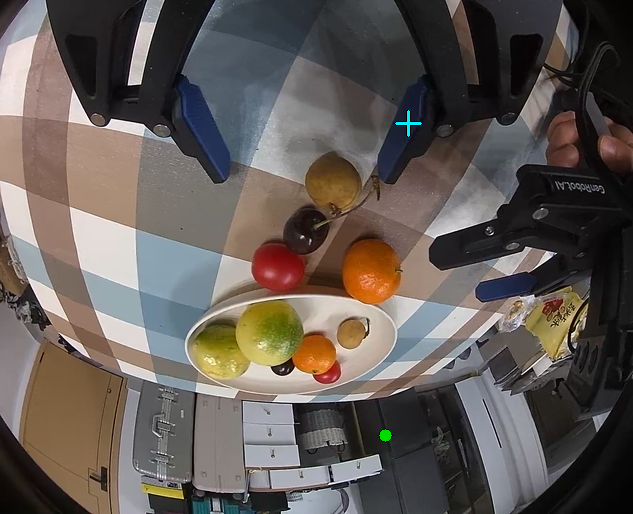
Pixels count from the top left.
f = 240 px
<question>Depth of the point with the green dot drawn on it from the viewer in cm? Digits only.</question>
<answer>139.3</answer>
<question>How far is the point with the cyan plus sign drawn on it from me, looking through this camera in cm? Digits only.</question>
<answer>7.4</answer>
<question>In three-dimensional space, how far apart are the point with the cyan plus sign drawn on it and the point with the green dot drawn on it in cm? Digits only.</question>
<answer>216.4</answer>
